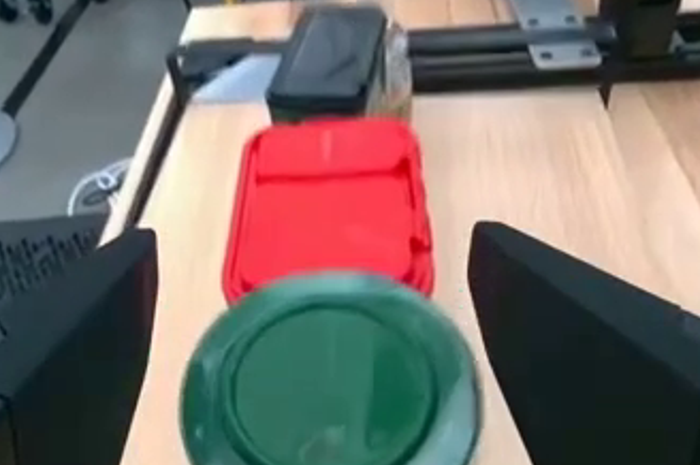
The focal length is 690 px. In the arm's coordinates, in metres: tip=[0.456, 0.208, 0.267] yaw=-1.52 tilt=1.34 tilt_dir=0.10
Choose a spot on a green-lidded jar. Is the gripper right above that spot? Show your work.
Green-lidded jar: pixel (331, 399)
Spot straight below the gripper: (329, 289)
Offset right in the picture ≈ -0.001 m
Offset up in the picture ≈ -0.017 m
Picture right, in the arm's axes = (cos(yaw), sin(yaw)) = (cos(-1.52), sin(-1.52)) = (0.051, -0.999)
Picture up, in the arm's axes = (-sin(yaw), cos(yaw)) = (0.999, 0.051)
Move = offset right × picture right + offset up × picture up = -0.001 × (0.051, -0.999) + (-0.017) × (0.999, 0.051) = (-0.017, 0.000) m
Goal = tip + move = (0.456, 0.208) + (-0.017, 0.000) = (0.439, 0.208) m
Distance to move = √((-0.017)² + 0.000²) = 0.017 m
Lined up (within 0.02 m)? 0.017 < 0.02, so yes
